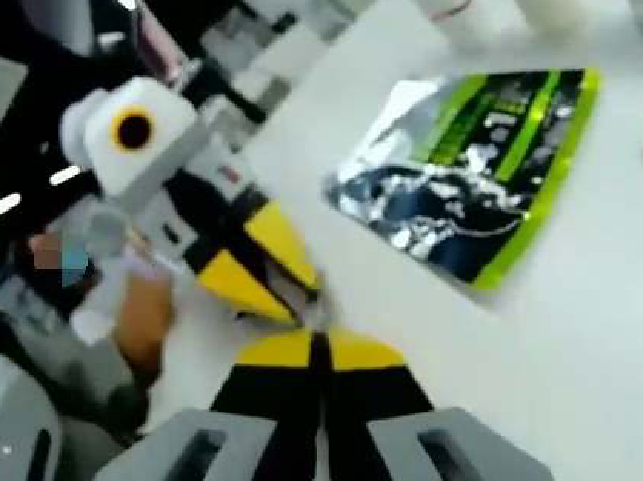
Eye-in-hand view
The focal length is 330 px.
**Give me the depth of the surface at (122, 397).
[1] 151 mm [2] 281 mm**
[2] 281 mm

**How far back from the lens is the surface at (311, 53)?
[1] 1917 mm [2] 1157 mm**
[1] 1917 mm

**Guess how far the surface at (486, 120) is from the lens.
[1] 100 mm [2] 198 mm [3] 140 mm**
[3] 140 mm

**i need the depth for the surface at (382, 13)
[1] 300 mm [2] 443 mm**
[2] 443 mm

